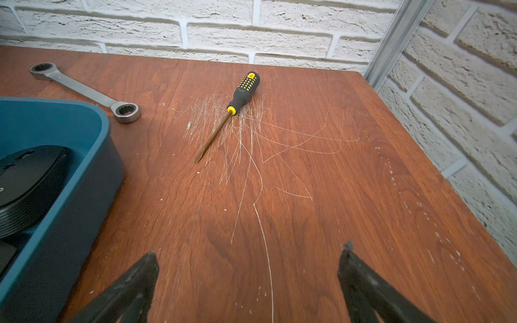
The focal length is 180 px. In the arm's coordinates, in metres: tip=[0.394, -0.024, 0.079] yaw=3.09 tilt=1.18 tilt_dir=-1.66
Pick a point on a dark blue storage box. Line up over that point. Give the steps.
Dark blue storage box: at (83, 167)
Going straight down, the gripper lands at: (246, 286)
Gap right in the image ≈ -0.111 m
Gap up in the image ≈ 0.047 m
Image right, in the arm's axes = (cos(yaw), sin(yaw)) = (cos(3.09), sin(3.09)) = (-0.999, 0.052)
Image up, in the arm's axes = (-sin(yaw), cos(yaw)) = (-0.052, -0.999)
Move = gap right × image right + gap up × image up = -0.111 × (-0.999, 0.052) + 0.047 × (-0.052, -0.999) = (0.108, -0.053) m
New position = tip + move = (0.394, -0.024) + (0.108, -0.053) = (0.502, -0.077) m
Length of the move = √(0.108² + (-0.053)²) = 0.120 m
Already lined up (within 0.02 m)? 0.120 ≥ 0.02, so no
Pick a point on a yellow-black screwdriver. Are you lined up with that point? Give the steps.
Yellow-black screwdriver: at (243, 89)
Going straight down, the gripper lands at: (246, 286)
Gap right in the image ≈ -0.014 m
Gap up in the image ≈ 0.236 m
Image right, in the arm's axes = (cos(yaw), sin(yaw)) = (cos(3.09), sin(3.09)) = (-0.999, 0.052)
Image up, in the arm's axes = (-sin(yaw), cos(yaw)) = (-0.052, -0.999)
Move = gap right × image right + gap up × image up = -0.014 × (-0.999, 0.052) + 0.236 × (-0.052, -0.999) = (0.002, -0.236) m
New position = tip + move = (0.394, -0.024) + (0.002, -0.236) = (0.396, -0.260) m
Length of the move = √(0.002² + (-0.236)²) = 0.236 m
Lined up (within 0.02 m)? 0.236 ≥ 0.02, so no
